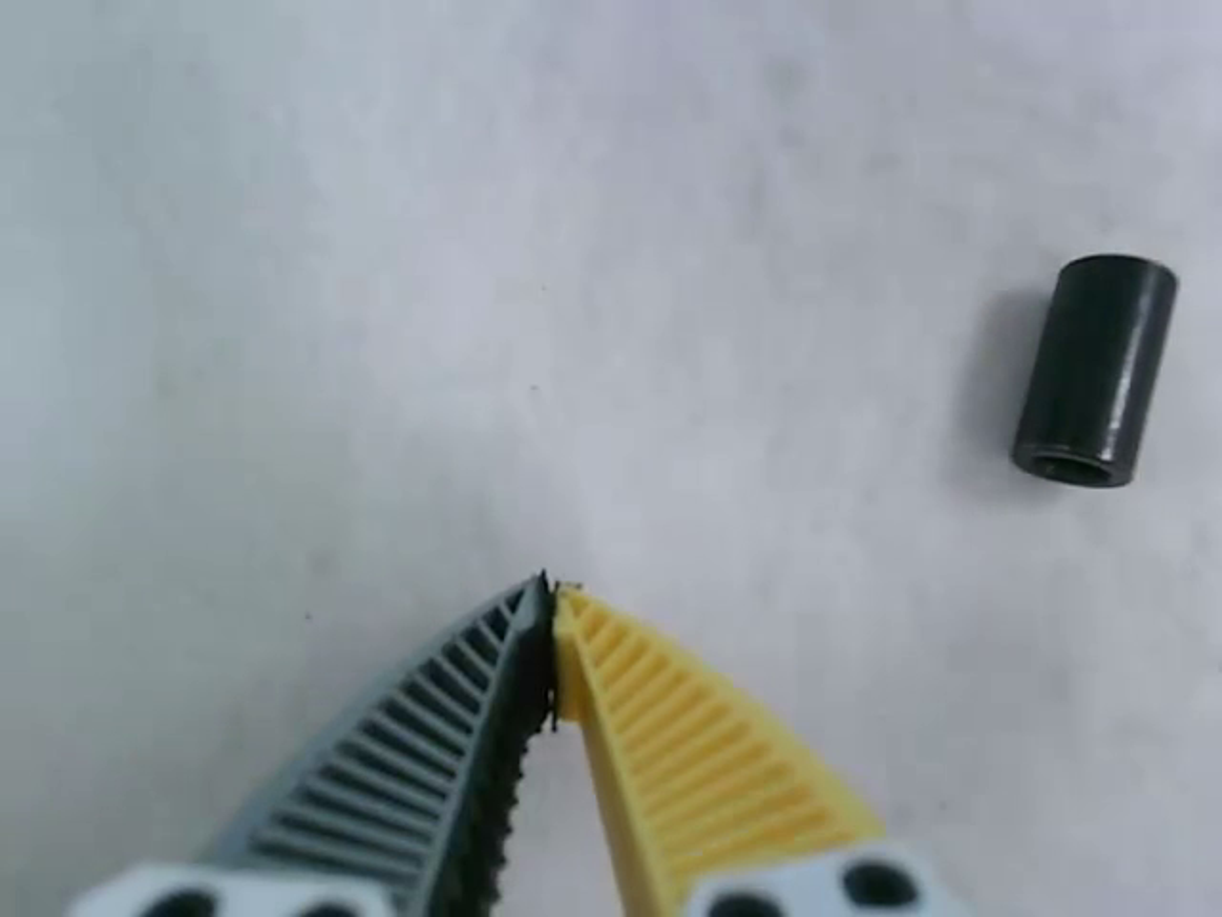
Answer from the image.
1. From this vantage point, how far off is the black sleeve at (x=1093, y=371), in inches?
5.3
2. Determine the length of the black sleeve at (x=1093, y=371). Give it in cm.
3.8
